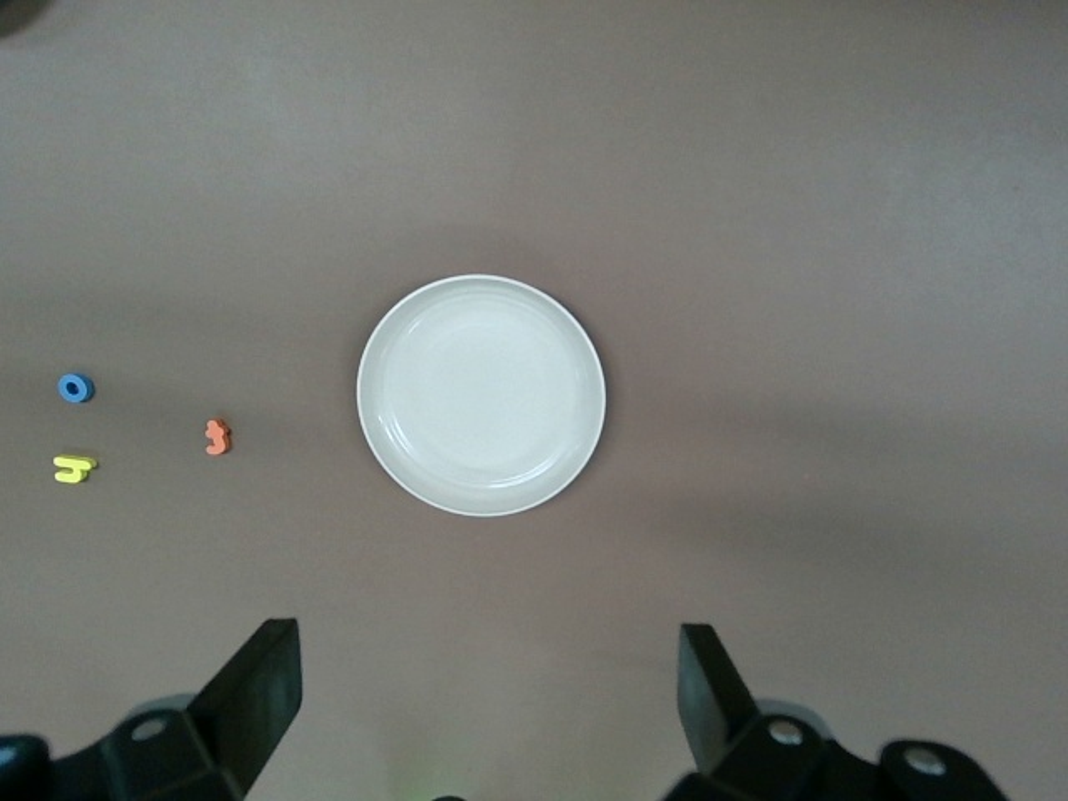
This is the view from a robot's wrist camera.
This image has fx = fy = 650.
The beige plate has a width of 20 centimetres.
